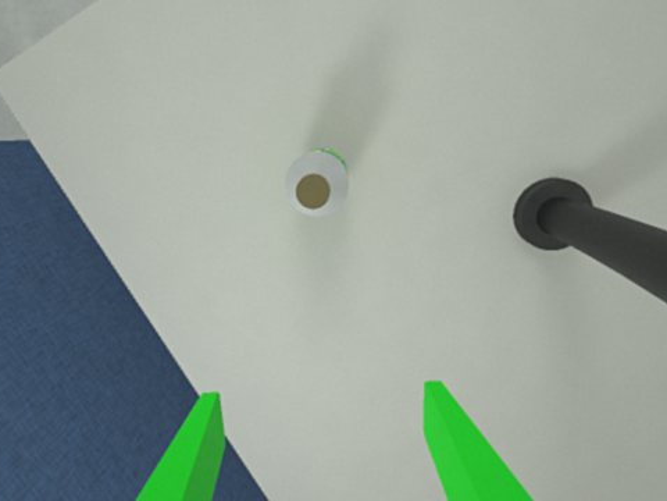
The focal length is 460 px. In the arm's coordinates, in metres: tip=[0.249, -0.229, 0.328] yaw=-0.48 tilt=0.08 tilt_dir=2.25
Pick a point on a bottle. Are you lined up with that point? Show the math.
Bottle: at (314, 184)
Going straight down, the gripper lands at: (337, 206)
Error right in the picture ≈ -0.018 m
Error up in the picture ≈ 0.029 m
Picture right, in the arm's axes = (cos(yaw), sin(yaw)) = (cos(-0.48), sin(-0.48)) = (0.887, -0.462)
Picture up, in the arm's axes = (-sin(yaw), cos(yaw)) = (0.462, 0.887)
Move = error right × picture right + error up × picture up = -0.018 × (0.887, -0.462) + 0.029 × (0.462, 0.887) = (-0.003, 0.034) m
Target = tip + move = (0.249, -0.229) + (-0.003, 0.034) = (0.246, -0.195) m
Length of the move = √((-0.003)² + 0.034²) = 0.034 m
Lined up (within 0.02 m)? 0.034 ≥ 0.02, so no
